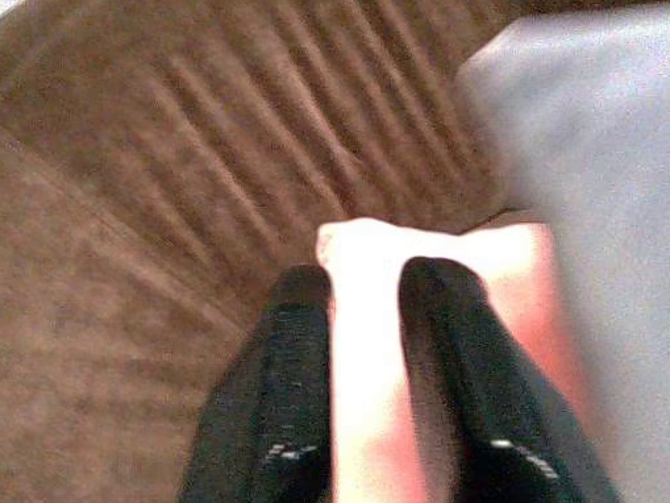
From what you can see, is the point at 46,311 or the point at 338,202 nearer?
the point at 46,311

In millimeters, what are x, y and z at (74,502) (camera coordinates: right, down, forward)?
(-167, 160, 345)

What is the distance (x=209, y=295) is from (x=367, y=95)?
0.697 ft

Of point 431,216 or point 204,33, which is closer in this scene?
point 204,33

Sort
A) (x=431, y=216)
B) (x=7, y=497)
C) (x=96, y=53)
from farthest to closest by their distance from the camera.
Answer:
1. (x=431, y=216)
2. (x=96, y=53)
3. (x=7, y=497)

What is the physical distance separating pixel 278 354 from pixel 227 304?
0.398 metres

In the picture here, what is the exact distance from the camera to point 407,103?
45.5cm

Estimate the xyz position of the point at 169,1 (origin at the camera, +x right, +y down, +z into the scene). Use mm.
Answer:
(-129, -194, 409)

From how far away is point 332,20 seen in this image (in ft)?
1.396

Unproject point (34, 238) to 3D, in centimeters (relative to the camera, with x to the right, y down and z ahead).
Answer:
(-21.4, -0.9, 37.7)

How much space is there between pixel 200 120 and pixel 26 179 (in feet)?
0.439

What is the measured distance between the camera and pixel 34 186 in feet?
1.261

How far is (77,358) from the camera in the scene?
1.223 feet

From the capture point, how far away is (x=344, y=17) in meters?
0.426

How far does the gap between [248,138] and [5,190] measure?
0.181 m

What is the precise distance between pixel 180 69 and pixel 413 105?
0.635 feet

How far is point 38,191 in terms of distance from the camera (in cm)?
38.4

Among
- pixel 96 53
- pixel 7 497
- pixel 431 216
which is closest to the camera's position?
pixel 7 497

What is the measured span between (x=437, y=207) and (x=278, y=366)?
452mm

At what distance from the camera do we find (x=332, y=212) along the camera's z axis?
1.553 ft

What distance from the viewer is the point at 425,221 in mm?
505

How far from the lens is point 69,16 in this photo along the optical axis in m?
0.409
